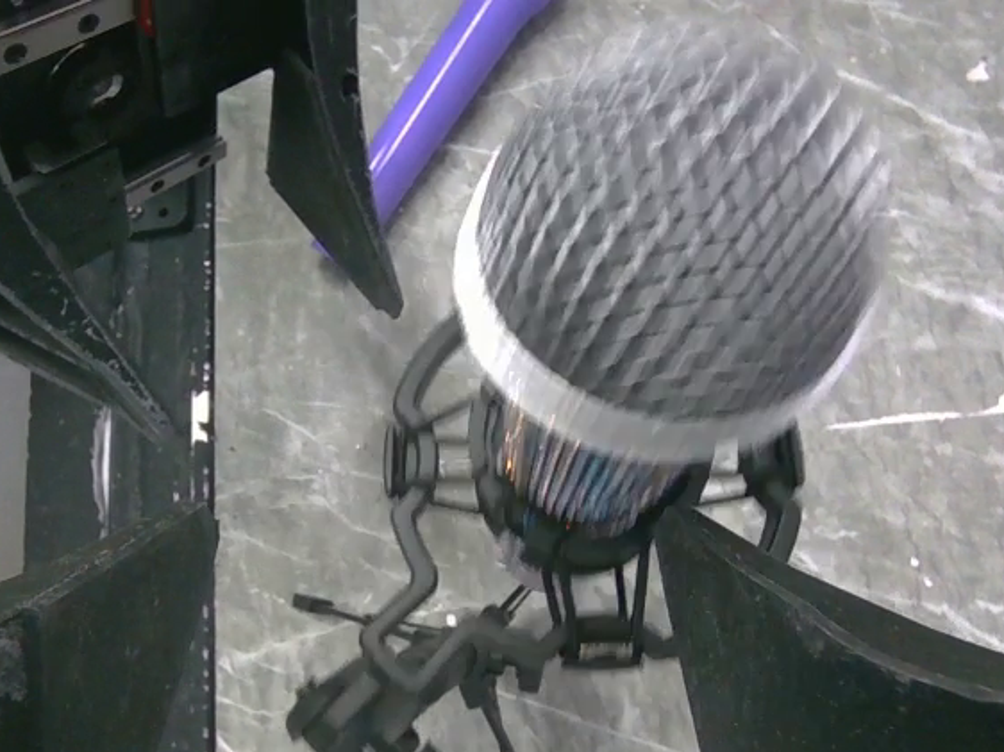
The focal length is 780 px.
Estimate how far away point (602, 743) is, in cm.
38.1
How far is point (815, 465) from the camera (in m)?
0.39
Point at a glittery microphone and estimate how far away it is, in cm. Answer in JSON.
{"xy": [669, 245], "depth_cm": 8.8}
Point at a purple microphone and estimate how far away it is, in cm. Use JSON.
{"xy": [452, 72], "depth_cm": 42.7}
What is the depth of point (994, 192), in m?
0.39
